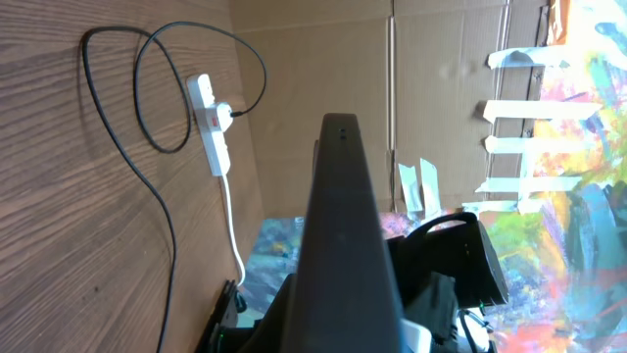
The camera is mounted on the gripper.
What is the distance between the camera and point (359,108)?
Roughly 94.0cm from the viewpoint.
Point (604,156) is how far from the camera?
That's 101.2cm.
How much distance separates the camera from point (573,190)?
Approximately 105.1cm.
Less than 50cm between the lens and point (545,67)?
No.
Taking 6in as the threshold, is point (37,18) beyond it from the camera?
Yes.
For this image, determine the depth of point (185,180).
Estimated at 55.3cm.
